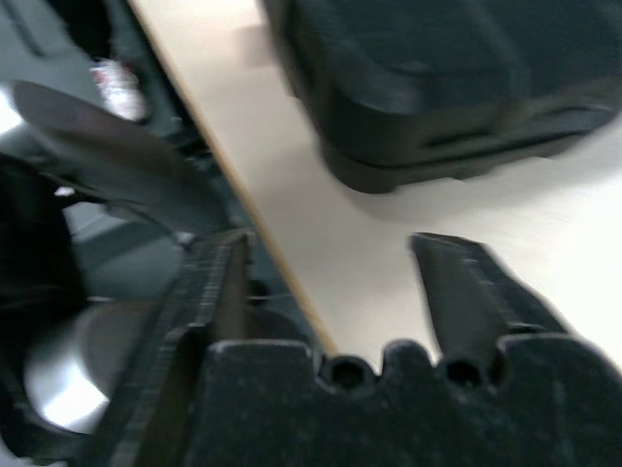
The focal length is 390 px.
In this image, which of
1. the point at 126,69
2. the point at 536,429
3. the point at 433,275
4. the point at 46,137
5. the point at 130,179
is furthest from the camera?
the point at 126,69

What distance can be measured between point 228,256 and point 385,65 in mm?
136

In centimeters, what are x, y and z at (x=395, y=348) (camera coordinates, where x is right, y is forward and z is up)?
(1.4, 6.4, -1.9)

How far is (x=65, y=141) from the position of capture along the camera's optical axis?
0.35m

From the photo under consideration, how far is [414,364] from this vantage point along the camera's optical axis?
0.06 m

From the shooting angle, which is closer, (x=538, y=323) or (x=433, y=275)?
(x=538, y=323)

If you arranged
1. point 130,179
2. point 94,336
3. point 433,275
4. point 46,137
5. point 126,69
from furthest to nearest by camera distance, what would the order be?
1. point 126,69
2. point 130,179
3. point 46,137
4. point 94,336
5. point 433,275

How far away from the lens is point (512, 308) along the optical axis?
0.220ft

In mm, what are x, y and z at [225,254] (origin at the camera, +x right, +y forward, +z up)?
(-17, 82, -5)

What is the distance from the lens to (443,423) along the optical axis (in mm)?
52

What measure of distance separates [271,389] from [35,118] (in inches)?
14.84

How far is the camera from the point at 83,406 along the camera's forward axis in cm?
24.8

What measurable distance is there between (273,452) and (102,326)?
10.91 inches

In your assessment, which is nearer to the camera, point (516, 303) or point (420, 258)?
point (516, 303)

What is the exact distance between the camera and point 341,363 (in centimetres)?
6.1

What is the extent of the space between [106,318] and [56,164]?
0.538 ft

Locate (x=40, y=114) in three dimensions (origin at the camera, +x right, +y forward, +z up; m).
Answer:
(-0.235, 0.338, 0.102)

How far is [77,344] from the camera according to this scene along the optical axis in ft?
0.85

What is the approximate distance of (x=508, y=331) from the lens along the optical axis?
6.5 centimetres

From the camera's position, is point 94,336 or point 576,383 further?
point 94,336

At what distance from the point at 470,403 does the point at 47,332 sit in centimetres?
31.5

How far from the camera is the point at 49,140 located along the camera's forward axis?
33.7 centimetres

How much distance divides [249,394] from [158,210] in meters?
0.47
